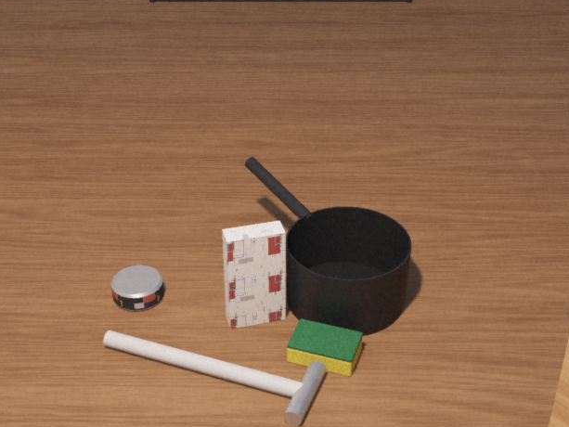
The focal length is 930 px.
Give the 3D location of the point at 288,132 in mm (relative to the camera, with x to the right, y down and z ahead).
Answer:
(8, -175, 1998)

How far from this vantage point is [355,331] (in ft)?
4.643

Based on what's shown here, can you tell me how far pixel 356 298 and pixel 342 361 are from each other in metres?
0.101

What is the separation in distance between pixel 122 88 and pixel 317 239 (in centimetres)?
81.2

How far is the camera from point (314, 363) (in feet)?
4.494

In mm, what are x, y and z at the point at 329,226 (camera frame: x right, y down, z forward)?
(75, 21, 1568)

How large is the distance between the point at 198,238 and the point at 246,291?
26.9 centimetres

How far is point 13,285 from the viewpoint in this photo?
1.562 m

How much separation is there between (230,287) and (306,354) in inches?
6.12

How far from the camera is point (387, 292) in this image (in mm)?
1427

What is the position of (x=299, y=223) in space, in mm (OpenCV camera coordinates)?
(24, 16, 1524)

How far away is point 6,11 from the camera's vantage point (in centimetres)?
256.3

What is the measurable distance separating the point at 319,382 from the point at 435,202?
0.550m

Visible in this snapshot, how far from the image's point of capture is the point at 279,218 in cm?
172.7

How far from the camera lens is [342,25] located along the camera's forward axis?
2479 mm

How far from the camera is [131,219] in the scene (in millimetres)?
1725

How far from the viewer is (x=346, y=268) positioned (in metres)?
1.595

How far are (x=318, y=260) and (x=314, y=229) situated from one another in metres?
0.068
